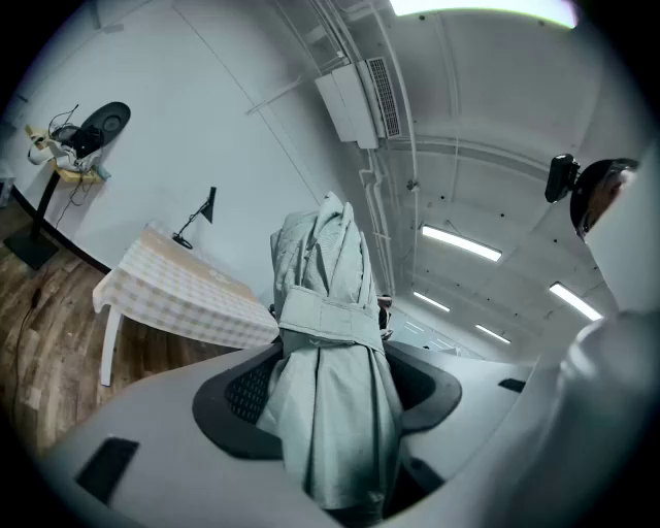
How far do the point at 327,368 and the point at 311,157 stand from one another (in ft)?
7.41

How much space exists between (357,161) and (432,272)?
150.08 inches

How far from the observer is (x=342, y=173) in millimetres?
2267

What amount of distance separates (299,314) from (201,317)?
0.78 meters

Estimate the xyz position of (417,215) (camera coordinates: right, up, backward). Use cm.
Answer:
(140.0, 80.3, -222.0)

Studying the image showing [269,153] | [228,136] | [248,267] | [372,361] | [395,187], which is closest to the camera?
[372,361]

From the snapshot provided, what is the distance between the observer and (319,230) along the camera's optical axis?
11.5 centimetres

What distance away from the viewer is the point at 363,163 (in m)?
2.34

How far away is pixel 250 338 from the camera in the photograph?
843 millimetres

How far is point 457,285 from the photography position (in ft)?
12.35

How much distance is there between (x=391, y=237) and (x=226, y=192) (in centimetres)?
277.9

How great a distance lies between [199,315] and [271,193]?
4.893ft

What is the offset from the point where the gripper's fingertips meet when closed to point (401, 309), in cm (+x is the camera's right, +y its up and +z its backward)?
(252.4, -150.2, -492.5)

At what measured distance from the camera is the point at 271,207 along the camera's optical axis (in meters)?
1.70

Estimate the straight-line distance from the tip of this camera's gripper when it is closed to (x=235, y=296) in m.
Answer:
1.10

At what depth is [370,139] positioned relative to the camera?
150.2 centimetres

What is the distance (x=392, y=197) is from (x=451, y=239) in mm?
1176

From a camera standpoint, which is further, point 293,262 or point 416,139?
point 416,139

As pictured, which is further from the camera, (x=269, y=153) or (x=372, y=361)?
(x=269, y=153)

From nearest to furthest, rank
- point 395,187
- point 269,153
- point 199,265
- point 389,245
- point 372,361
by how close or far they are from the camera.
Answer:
1. point 372,361
2. point 199,265
3. point 269,153
4. point 395,187
5. point 389,245

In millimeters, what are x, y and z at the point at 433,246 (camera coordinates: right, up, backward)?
(2541, 449, -3358)

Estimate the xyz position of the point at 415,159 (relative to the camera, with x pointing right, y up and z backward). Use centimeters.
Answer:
(100.6, 124.3, -147.8)

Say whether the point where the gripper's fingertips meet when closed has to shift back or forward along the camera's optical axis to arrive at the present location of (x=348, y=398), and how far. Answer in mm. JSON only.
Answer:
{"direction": "back", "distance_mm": 43}

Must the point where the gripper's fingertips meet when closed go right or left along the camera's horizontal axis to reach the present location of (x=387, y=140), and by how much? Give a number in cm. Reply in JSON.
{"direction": "right", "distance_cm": 76.9}

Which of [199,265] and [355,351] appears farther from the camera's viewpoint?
[199,265]

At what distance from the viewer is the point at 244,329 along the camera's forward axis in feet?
2.60

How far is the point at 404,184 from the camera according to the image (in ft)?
8.28
